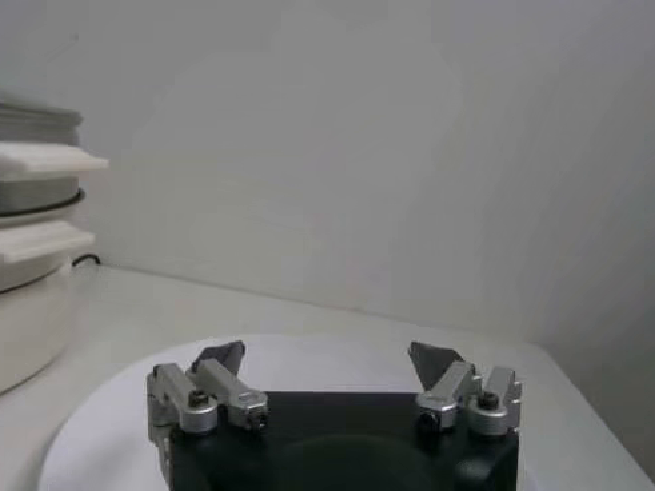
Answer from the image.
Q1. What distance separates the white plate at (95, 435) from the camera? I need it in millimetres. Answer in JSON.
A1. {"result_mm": 277}

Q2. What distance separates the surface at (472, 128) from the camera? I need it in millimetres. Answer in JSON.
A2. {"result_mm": 550}

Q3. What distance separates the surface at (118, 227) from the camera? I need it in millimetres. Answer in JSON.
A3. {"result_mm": 640}

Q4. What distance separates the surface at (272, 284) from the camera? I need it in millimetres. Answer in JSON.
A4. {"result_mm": 627}

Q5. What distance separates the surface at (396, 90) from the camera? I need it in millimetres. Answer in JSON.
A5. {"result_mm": 550}

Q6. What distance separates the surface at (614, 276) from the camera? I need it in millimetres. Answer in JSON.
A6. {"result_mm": 570}

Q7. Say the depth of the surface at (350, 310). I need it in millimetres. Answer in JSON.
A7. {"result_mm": 619}

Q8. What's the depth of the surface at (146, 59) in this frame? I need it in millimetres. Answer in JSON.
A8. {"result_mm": 587}

